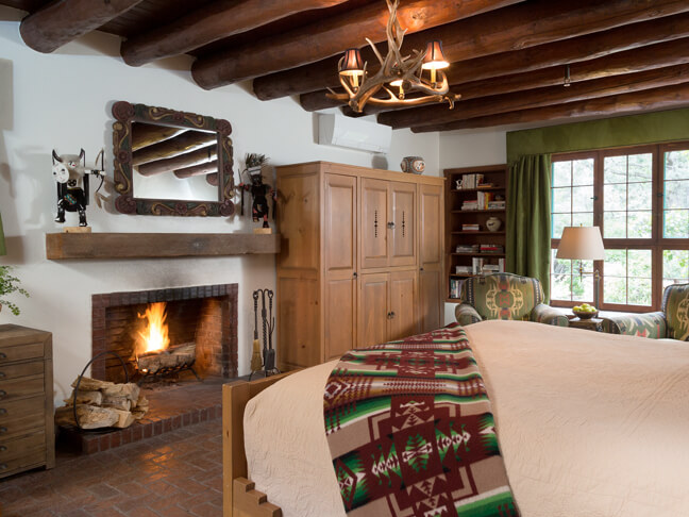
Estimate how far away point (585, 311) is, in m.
4.805
